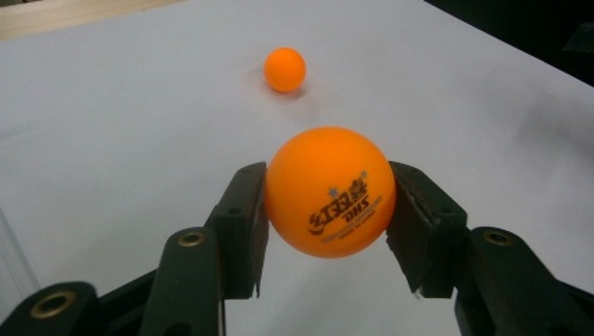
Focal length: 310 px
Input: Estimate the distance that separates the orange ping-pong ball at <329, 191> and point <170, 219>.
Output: 16.3 centimetres
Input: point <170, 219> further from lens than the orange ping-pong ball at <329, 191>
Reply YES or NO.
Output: YES
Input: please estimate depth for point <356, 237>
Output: 7.2 centimetres
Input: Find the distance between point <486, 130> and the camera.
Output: 32.2 centimetres
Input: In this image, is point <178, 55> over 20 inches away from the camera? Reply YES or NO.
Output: NO
